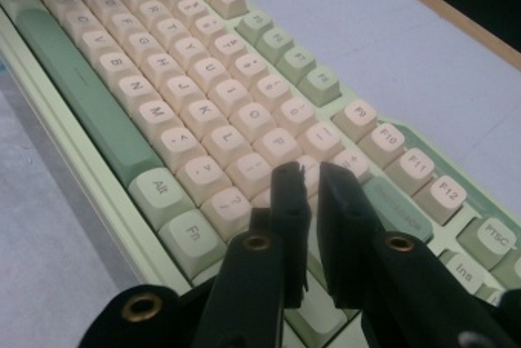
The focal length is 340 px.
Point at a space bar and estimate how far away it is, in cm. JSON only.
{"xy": [128, 153], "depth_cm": 13.6}
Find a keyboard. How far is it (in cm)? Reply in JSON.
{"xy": [182, 97], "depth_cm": 15.8}
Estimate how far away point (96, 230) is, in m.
0.14
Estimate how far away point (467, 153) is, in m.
0.24
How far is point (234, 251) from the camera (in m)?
0.07
